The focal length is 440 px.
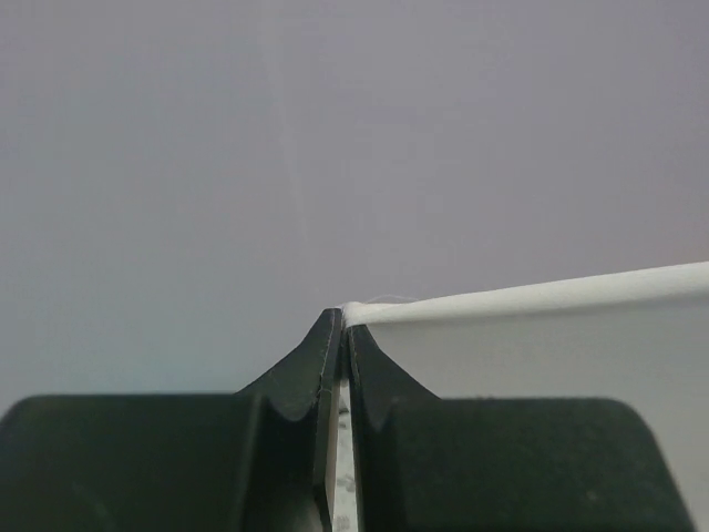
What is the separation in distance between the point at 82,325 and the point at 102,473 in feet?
1.278

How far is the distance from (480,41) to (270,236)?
7.70 inches

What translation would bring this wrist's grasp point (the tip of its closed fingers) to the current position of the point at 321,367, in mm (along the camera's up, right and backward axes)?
(-3, -4, 55)

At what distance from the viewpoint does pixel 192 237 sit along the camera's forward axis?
1.059 feet

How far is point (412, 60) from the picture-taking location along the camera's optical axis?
0.267m

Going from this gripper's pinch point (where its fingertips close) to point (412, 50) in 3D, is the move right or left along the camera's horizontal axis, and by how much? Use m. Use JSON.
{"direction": "right", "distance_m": 0.042}

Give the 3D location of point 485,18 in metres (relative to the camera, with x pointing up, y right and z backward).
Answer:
(0.150, 0.084, -0.257)

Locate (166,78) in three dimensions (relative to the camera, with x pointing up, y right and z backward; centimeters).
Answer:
(11.1, -10.4, -24.9)

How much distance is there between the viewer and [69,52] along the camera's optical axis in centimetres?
23.2

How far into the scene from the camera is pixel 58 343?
1.210 ft

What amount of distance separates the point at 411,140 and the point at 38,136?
0.234 meters

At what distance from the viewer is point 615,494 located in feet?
0.095

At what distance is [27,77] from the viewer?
0.775ft

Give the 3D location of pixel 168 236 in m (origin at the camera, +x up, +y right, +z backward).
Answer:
(0.024, -0.130, -0.318)

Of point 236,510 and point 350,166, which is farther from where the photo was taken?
point 350,166

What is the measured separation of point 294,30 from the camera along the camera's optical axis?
0.245 m

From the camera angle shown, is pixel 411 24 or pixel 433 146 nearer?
pixel 411 24

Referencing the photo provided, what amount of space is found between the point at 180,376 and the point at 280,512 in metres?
0.436

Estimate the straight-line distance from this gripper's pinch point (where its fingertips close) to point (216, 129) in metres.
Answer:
0.181

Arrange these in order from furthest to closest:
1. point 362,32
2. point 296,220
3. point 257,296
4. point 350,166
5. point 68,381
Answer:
point 68,381, point 257,296, point 296,220, point 350,166, point 362,32

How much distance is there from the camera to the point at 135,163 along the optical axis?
27.6cm

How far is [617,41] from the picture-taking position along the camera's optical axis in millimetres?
280

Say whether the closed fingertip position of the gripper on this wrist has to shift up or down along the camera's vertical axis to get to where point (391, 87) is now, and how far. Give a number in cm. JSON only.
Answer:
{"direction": "up", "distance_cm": 13.5}

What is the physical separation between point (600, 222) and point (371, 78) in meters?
0.262

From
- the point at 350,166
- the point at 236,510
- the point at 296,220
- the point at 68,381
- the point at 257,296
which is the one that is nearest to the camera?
the point at 236,510

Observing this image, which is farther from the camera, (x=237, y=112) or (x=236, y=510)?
(x=237, y=112)

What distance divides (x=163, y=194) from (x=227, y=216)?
4.6 centimetres
